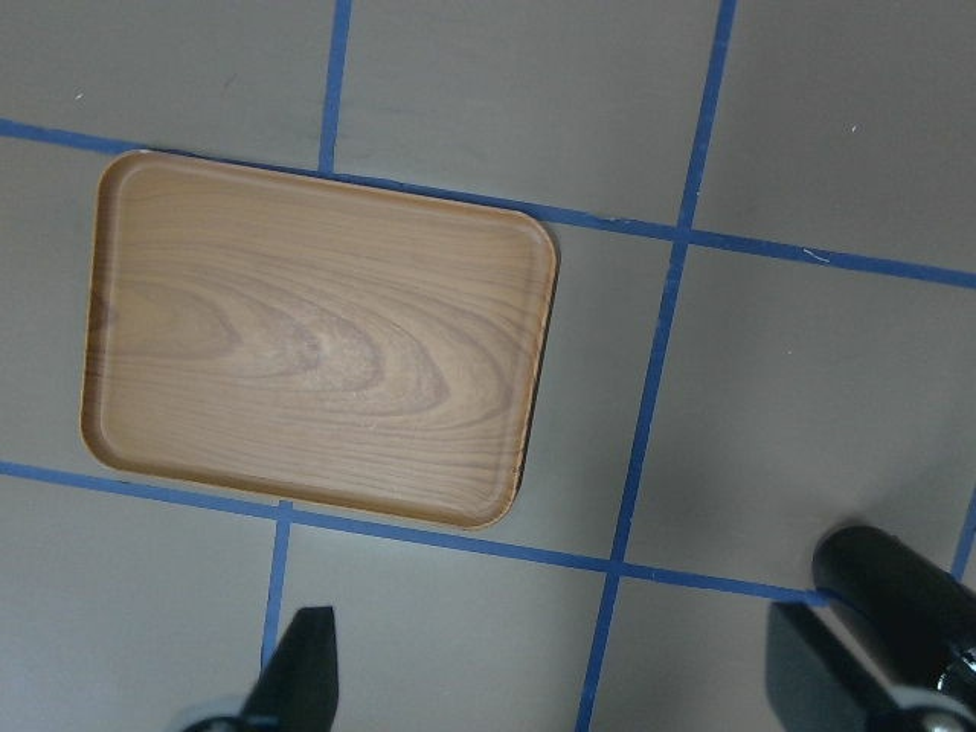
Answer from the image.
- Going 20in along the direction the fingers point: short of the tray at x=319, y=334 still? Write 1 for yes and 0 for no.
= 0
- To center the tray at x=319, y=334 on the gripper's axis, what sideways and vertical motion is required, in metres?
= left 0.135, up 0.043
